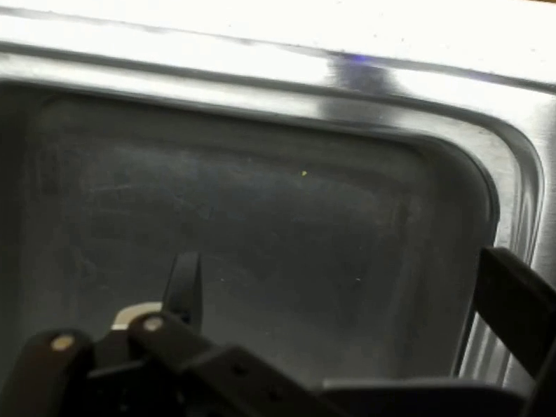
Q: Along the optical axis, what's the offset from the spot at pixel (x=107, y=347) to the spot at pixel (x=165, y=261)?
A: 35.5 centimetres
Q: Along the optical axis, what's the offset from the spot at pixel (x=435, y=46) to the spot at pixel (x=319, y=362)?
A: 18.7 centimetres
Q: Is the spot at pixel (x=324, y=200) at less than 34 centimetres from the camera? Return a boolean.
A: false
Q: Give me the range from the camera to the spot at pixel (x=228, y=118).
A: 42.7 centimetres
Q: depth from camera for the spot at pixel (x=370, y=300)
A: 46.0 centimetres
